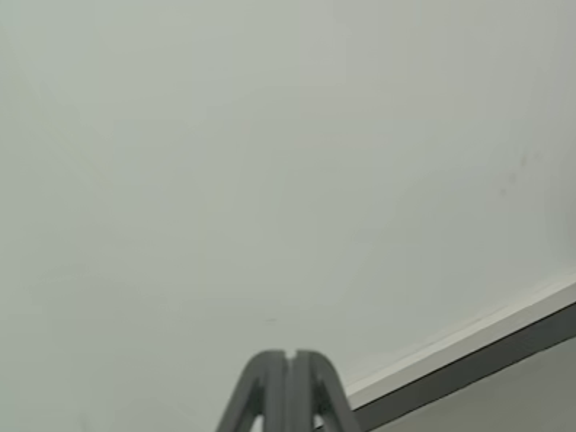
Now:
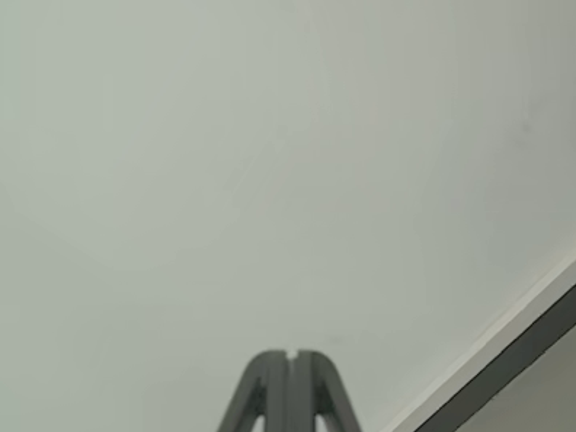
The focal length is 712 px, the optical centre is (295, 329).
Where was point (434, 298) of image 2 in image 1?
[378, 308]
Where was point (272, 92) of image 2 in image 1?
[294, 60]
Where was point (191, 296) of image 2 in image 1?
[148, 231]
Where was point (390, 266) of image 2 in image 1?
[348, 264]
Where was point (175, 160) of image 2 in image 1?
[177, 93]
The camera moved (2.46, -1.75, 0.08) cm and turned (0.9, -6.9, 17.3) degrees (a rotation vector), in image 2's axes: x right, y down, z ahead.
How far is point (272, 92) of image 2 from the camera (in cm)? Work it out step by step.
Same point in image 1: (294, 60)
Lens distortion: small
Corrected for the turn = (294, 60) rotated by (-0.9, 6.9, -17.3) degrees = (300, 72)
Disparity in x = 300 − 272 = 28 px
Pixels from centre = 300 − 295 = 5 px
Depth = (focal length × move right − pixels from centre × move ahead) ÷ disparity = (712 × 2.46 − 5 × 0.08) ÷ 28 = (1751.52 − 0.4) ÷ 28 = 1751.12 ÷ 28 = 62.5 cm
